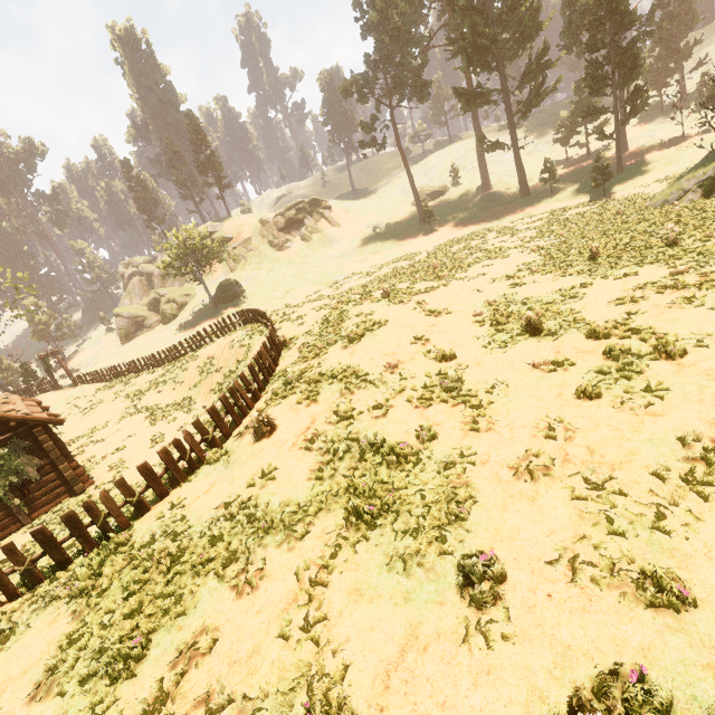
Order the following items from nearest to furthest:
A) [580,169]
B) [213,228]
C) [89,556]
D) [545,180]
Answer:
[89,556] → [545,180] → [580,169] → [213,228]

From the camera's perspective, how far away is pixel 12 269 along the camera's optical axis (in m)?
79.7

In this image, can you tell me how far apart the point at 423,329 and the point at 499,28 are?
139ft

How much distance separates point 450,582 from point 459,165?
7576cm

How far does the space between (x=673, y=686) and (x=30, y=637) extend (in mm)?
10257

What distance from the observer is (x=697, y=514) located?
16.2 ft

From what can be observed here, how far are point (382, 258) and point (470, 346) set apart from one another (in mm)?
30405

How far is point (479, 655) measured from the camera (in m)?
4.38

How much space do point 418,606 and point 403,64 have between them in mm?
52104

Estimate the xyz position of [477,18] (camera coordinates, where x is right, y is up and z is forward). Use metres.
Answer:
(11.39, 32.16, 33.91)

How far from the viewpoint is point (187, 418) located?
20453 millimetres

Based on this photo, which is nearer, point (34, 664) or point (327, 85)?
point (34, 664)

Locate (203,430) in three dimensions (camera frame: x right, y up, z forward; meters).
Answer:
(-4.73, -2.25, 11.00)

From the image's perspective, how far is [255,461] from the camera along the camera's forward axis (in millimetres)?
9633

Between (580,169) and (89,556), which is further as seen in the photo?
(580,169)

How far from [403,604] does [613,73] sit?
44295mm

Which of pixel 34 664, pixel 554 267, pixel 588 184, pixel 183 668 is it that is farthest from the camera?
pixel 588 184

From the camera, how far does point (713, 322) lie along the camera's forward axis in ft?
28.2

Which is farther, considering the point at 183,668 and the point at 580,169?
the point at 580,169

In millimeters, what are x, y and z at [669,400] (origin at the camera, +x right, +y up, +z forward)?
(6001, -827, 6871)

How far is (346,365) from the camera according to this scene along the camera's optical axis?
39.3ft

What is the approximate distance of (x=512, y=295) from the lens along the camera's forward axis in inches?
617

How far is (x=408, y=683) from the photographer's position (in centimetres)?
437
